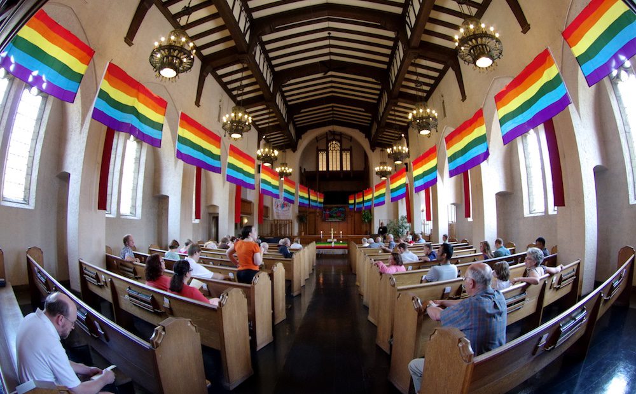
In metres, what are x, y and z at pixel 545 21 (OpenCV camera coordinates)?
(4.14, -3.18, 5.23)

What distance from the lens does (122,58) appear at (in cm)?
593

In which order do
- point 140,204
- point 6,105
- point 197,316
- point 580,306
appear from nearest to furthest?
point 580,306 → point 197,316 → point 6,105 → point 140,204

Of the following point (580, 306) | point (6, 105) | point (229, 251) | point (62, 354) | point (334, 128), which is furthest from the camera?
point (334, 128)

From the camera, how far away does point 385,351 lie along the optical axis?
3.07 metres

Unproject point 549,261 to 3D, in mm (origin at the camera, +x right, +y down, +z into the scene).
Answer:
(4340, 1202, 5383)

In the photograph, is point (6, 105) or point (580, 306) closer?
point (580, 306)

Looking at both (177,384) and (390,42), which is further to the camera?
(390,42)

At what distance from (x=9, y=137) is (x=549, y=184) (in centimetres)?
1168

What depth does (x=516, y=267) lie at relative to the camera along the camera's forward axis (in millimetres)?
4012

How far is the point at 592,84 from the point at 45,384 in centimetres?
563

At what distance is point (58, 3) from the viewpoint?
4625mm

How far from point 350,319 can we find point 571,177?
4739 millimetres

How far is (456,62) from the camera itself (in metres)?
8.36

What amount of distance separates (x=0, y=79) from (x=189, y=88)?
406 centimetres

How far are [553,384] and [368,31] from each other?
950cm

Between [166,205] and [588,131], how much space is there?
11209 millimetres

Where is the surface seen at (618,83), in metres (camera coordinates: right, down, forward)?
(5.59, -2.11, 5.35)

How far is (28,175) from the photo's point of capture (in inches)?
225

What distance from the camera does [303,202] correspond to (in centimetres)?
1744

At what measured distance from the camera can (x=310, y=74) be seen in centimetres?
1145

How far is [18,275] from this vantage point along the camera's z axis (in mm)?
5203

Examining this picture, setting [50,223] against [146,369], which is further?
[50,223]
